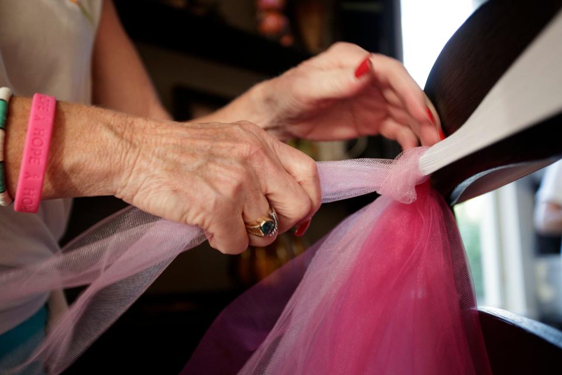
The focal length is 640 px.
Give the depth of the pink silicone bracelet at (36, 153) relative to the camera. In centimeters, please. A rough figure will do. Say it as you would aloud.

Thirty-five centimetres

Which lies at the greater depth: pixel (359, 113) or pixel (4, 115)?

Pixel (359, 113)

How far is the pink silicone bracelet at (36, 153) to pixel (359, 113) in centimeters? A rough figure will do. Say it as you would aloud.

Twenty-three centimetres

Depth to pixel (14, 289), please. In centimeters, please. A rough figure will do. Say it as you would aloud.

Forty centimetres

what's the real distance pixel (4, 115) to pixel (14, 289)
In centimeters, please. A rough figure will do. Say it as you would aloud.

Twelve centimetres

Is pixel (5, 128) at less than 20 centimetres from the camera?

No

